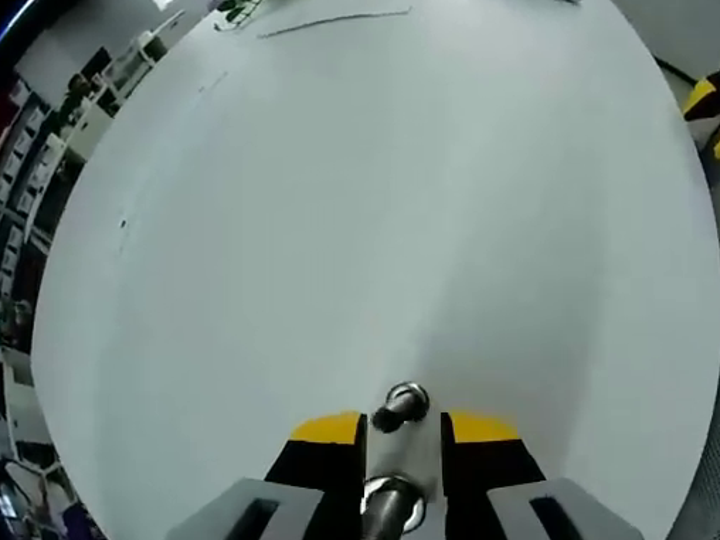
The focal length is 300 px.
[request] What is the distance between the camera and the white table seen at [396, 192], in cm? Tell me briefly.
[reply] 18.4 cm, roughly.
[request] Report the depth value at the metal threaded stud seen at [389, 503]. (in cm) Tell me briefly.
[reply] Approximately 10.3 cm.
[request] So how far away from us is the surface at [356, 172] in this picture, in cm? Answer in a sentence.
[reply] The surface at [356, 172] sits about 19.8 cm away.
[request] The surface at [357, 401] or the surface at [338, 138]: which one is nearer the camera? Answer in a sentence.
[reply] The surface at [357, 401] is nearer.
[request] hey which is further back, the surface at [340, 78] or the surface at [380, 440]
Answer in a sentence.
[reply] The surface at [340, 78] lies farther out.
